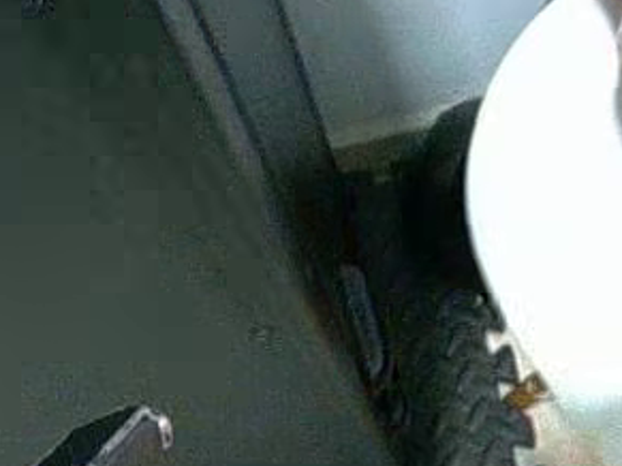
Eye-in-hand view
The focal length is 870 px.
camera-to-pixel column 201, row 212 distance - 283 millimetres.
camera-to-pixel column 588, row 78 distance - 409 millimetres.
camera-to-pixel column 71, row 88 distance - 235 millimetres.
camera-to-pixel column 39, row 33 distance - 221 millimetres.
